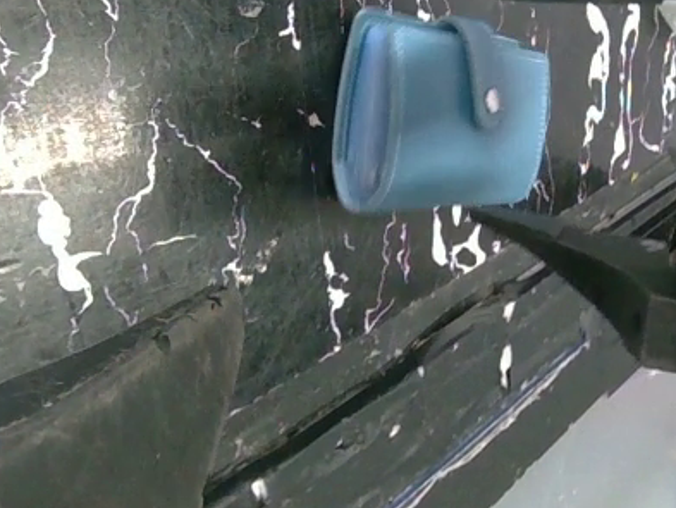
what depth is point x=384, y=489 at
Its depth is about 14 in.
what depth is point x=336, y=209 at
Its depth is about 12 in.
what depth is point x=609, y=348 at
Its depth is about 20 in.
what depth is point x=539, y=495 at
Its depth is about 19 in.
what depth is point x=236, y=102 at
Its depth is about 10 in.
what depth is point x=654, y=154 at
Its depth is about 19 in.
